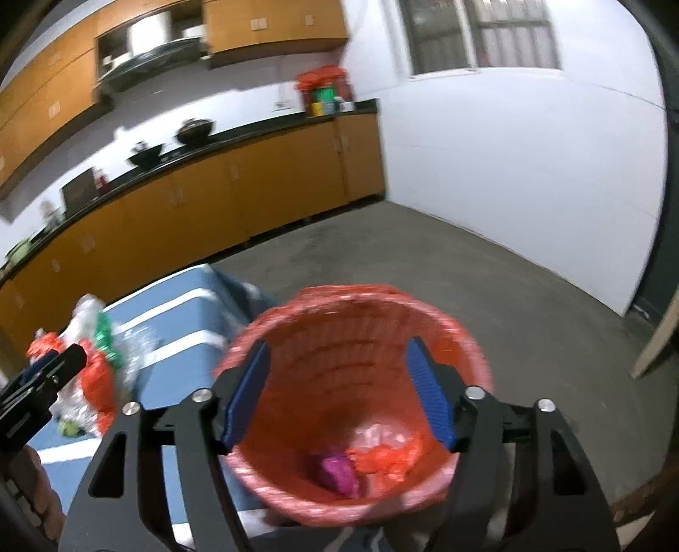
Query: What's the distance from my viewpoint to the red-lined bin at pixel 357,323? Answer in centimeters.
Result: 33.2
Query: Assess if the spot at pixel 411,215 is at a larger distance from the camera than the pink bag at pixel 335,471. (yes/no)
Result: yes
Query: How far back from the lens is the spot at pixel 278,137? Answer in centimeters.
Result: 148.2
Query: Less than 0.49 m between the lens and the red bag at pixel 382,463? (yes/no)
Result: yes
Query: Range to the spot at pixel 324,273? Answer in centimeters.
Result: 133.5
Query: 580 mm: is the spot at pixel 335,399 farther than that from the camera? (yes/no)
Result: no
